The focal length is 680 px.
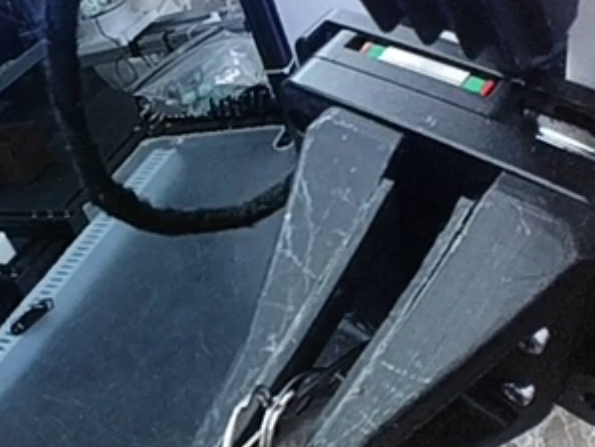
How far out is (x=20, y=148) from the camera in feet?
9.64

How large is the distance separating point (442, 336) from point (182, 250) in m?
0.61

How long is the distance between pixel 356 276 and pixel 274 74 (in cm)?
72.4

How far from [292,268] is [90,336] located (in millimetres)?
552

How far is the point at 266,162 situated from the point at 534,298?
2.306 feet

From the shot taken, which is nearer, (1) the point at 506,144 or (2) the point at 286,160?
(1) the point at 506,144

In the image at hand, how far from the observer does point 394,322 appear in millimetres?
107

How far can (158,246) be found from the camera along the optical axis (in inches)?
28.34

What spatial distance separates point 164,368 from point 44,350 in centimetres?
14.6

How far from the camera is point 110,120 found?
3.502ft

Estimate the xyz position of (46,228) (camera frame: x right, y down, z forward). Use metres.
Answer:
(-0.304, 0.008, 0.795)

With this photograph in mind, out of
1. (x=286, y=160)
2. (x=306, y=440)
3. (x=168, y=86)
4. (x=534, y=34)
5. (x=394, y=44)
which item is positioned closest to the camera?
(x=534, y=34)

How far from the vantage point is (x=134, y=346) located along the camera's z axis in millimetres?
598

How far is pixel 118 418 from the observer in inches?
20.80

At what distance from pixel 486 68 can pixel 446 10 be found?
4.8 cm

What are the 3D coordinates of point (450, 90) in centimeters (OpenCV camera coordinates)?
(2.9, -2.4, 12.4)

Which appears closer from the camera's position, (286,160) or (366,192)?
(366,192)

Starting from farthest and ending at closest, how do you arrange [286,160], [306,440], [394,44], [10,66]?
[10,66], [286,160], [394,44], [306,440]

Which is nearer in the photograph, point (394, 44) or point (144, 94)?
point (394, 44)

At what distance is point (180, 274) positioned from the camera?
66.8 cm

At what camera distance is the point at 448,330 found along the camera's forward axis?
103mm

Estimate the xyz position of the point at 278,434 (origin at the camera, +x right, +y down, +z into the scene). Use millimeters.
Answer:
(-2, 35, 110)

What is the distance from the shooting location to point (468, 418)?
135 millimetres
